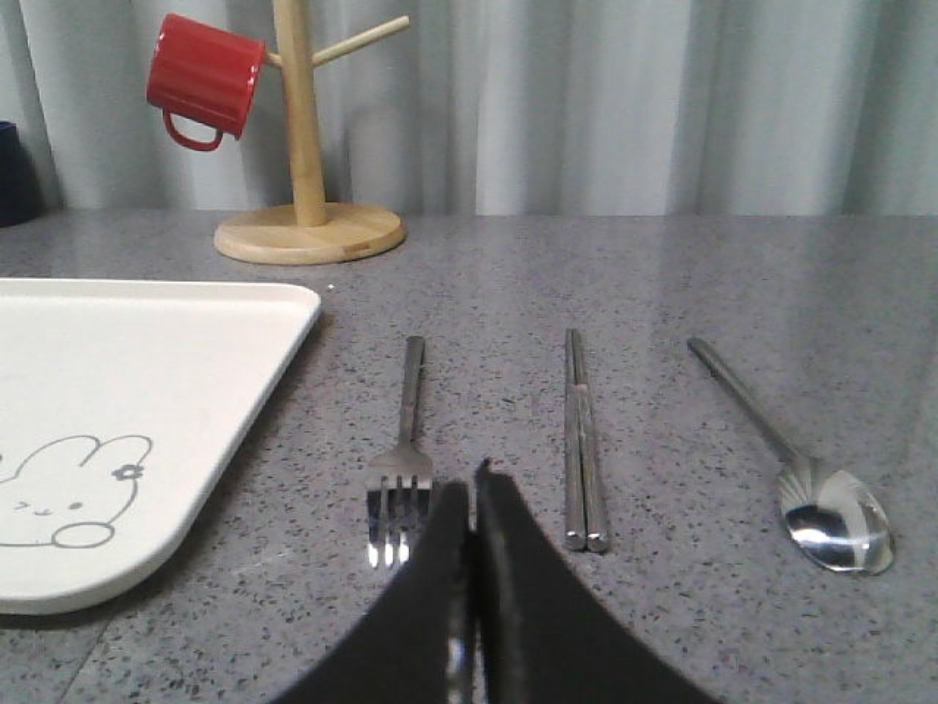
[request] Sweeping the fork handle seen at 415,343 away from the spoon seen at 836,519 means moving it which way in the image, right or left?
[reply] left
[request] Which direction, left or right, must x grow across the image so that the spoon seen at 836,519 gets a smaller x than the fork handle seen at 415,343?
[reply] left
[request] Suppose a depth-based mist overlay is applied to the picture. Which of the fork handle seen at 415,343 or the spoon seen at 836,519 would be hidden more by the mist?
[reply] the fork handle
